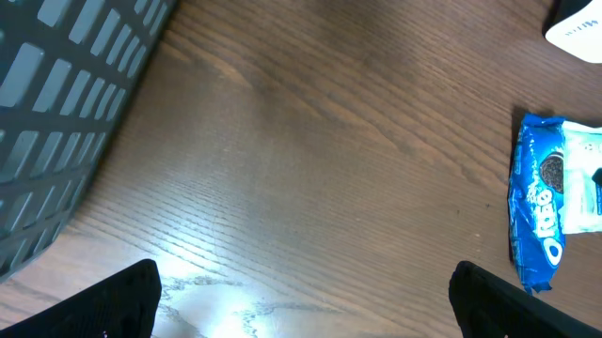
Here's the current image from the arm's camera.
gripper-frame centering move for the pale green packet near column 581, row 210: 31.6 centimeters right, 12.0 centimeters down.
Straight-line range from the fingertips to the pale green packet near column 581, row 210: 40.2 centimeters.
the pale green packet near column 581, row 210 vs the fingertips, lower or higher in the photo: Higher.
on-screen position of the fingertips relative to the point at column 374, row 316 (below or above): Above.
